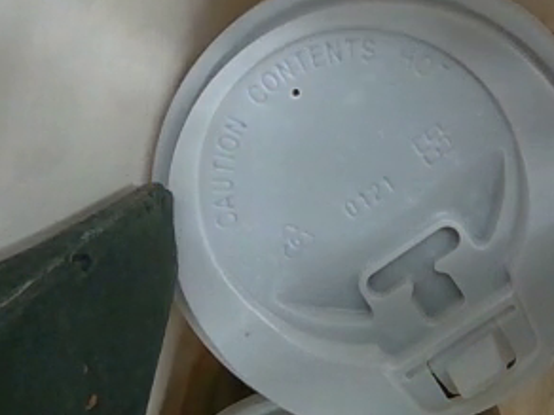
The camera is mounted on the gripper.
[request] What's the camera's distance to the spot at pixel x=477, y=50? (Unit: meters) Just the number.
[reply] 0.133
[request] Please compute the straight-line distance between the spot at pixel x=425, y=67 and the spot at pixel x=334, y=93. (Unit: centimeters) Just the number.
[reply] 1.7
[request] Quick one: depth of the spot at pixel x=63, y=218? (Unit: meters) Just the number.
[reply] 0.138
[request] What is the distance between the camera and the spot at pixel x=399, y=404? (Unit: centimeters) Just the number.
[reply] 14.5
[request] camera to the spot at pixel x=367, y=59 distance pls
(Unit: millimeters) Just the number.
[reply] 138
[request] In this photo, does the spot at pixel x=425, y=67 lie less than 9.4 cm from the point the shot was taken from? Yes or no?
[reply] No
